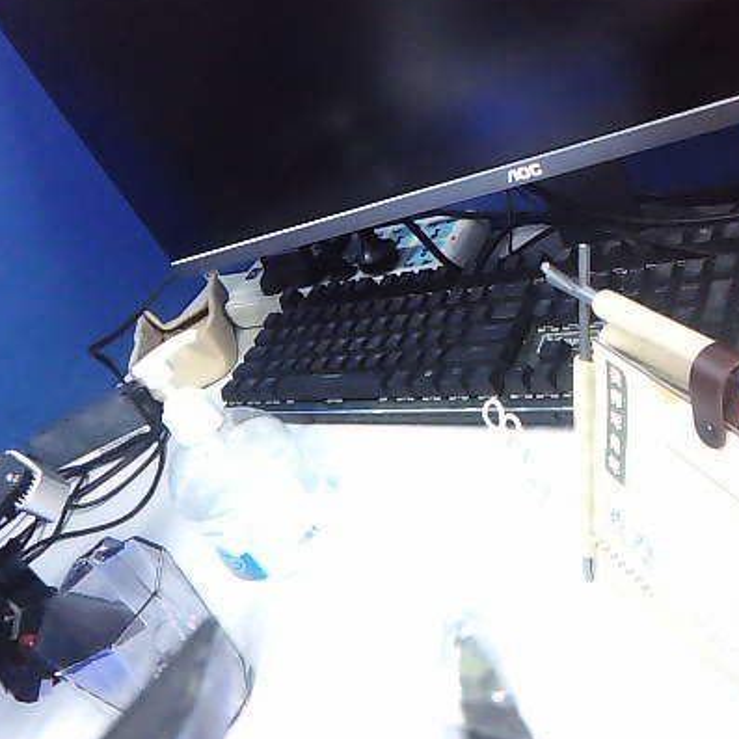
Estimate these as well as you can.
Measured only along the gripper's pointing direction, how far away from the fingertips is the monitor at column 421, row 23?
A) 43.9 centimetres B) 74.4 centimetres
A

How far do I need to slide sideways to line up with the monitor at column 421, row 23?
0.5 centimetres to the right

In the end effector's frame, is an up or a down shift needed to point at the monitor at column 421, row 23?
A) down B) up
A

